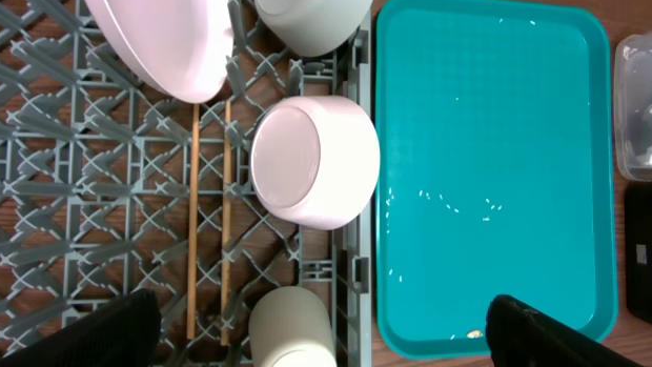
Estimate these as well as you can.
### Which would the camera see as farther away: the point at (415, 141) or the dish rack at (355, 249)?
point at (415, 141)

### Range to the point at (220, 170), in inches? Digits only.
13.6

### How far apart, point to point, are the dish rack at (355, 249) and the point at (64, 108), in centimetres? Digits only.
30.8

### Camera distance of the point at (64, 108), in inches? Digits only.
12.9

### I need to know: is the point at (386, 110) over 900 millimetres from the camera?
no

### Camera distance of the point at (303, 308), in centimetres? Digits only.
28.4

